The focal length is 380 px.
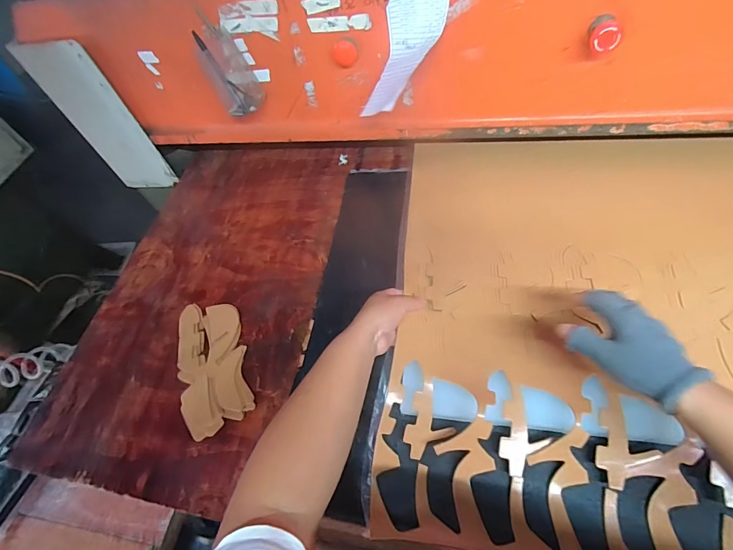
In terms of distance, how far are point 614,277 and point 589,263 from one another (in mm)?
36

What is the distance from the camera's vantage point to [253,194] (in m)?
0.799

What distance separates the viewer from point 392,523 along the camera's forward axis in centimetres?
43.3

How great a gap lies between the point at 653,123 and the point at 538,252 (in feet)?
0.898

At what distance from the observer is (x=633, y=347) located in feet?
1.136

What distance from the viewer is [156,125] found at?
78.2 cm

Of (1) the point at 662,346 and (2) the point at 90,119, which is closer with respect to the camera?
(1) the point at 662,346

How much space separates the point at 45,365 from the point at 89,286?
4.114 feet

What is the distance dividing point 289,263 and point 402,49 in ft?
1.273

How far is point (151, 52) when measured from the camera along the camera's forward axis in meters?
0.676

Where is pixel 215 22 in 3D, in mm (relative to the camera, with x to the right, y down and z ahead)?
(-239, -401, 601)

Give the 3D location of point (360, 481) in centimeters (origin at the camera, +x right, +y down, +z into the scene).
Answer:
(-0.7, 25.3, 46.5)

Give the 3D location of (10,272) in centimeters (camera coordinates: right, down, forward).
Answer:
(-131.6, -0.9, 140.2)

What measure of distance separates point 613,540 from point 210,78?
825mm

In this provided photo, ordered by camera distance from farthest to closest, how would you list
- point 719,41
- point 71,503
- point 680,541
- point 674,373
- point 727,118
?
point 71,503 > point 727,118 > point 719,41 > point 680,541 > point 674,373

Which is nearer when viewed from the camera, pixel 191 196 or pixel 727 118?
pixel 727 118

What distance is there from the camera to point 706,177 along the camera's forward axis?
588 mm

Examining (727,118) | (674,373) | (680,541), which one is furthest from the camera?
(727,118)

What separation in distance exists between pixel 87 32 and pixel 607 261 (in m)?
0.916

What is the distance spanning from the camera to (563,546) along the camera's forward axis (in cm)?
39.9

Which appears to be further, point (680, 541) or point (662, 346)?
point (680, 541)

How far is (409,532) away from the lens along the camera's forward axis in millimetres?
424

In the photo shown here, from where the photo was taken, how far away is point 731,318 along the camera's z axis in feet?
1.527
